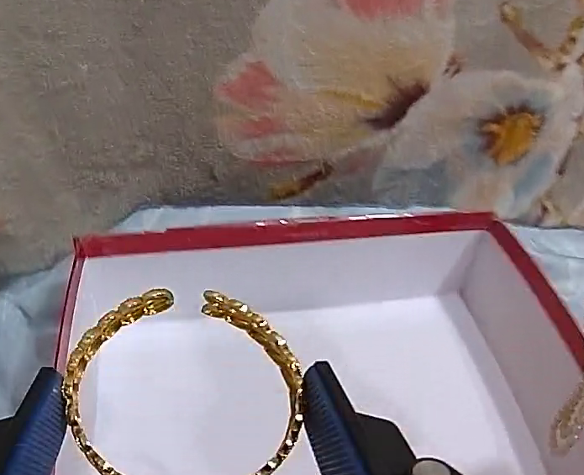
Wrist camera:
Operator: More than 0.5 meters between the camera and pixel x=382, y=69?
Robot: No
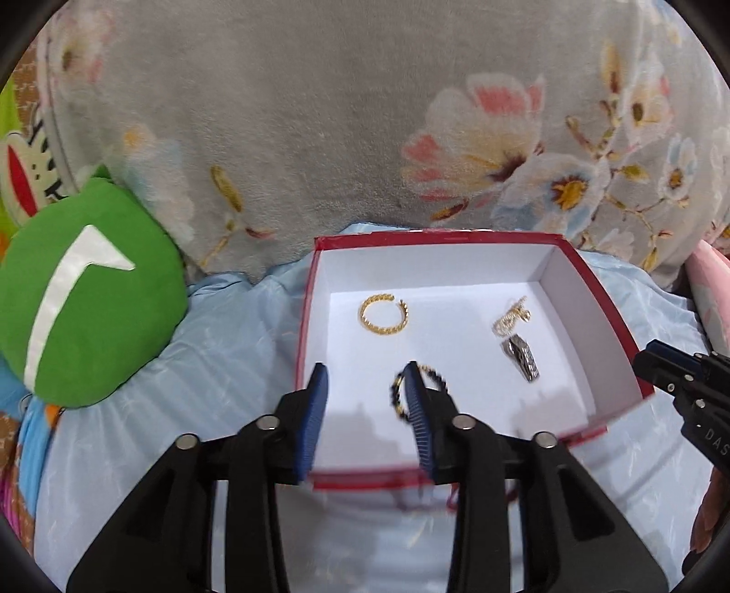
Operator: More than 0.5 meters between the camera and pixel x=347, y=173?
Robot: No
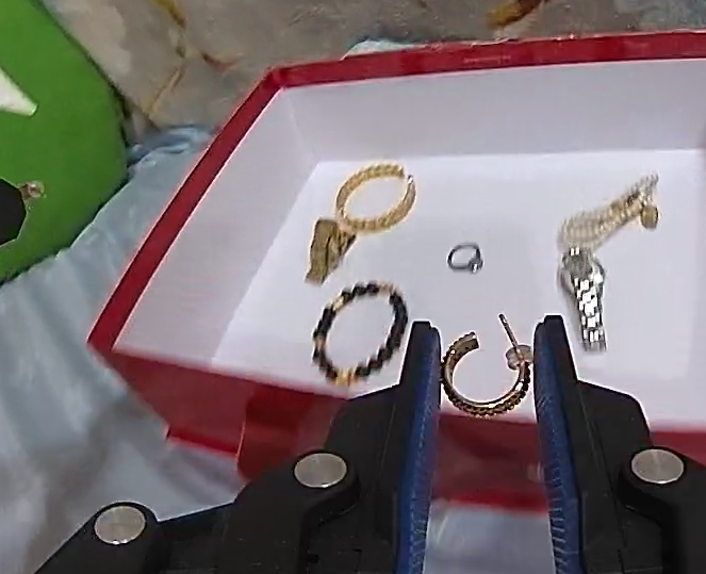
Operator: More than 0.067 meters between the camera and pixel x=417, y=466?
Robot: Yes
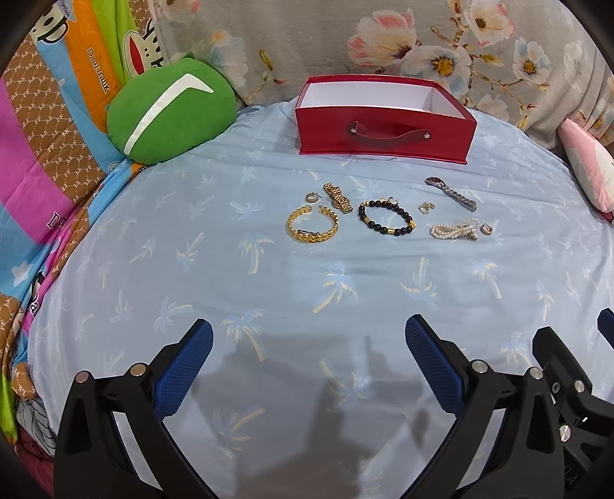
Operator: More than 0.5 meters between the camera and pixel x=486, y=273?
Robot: No
